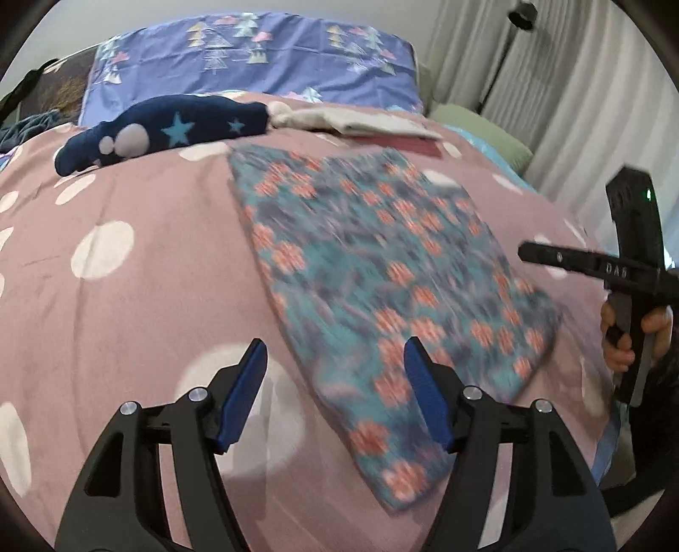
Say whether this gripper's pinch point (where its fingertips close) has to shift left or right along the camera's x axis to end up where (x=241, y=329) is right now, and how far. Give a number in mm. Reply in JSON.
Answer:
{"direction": "left", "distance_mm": 53}

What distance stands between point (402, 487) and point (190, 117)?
0.469m

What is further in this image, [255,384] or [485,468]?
[255,384]

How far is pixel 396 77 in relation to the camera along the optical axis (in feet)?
3.062

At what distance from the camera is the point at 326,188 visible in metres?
0.212

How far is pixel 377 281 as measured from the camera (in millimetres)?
162

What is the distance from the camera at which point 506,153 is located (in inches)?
31.60

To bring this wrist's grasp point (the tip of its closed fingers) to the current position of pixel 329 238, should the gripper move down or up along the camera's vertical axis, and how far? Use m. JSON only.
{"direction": "up", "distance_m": 0.060}

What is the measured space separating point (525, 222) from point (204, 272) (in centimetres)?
40.1

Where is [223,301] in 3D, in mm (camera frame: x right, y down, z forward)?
(-68, 15, 146)

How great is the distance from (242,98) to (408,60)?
36.75 inches

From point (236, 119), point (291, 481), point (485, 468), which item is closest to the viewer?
point (485, 468)

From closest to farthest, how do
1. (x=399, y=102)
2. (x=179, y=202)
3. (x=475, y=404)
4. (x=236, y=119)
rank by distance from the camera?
(x=475, y=404)
(x=179, y=202)
(x=236, y=119)
(x=399, y=102)

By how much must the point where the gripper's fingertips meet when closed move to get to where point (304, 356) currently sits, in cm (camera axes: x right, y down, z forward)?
(-1.6, 0.6, -0.1)

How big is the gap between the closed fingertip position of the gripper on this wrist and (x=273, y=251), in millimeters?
68

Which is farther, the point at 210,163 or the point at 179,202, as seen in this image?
the point at 210,163

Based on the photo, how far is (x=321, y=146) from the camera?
0.316 m

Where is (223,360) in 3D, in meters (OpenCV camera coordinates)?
(-0.059, 0.044, 0.123)

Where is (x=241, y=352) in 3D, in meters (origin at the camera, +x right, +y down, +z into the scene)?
(-0.051, 0.040, 0.128)

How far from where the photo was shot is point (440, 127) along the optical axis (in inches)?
28.99

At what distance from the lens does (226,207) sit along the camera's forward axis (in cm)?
20.8

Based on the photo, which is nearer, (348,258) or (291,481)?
(291,481)

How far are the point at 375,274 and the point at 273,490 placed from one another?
13.6 centimetres

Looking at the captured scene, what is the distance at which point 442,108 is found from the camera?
3.459 ft

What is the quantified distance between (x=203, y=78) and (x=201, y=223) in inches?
35.45

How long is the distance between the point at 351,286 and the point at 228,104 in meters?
0.373

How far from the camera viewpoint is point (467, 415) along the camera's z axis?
0.065 metres
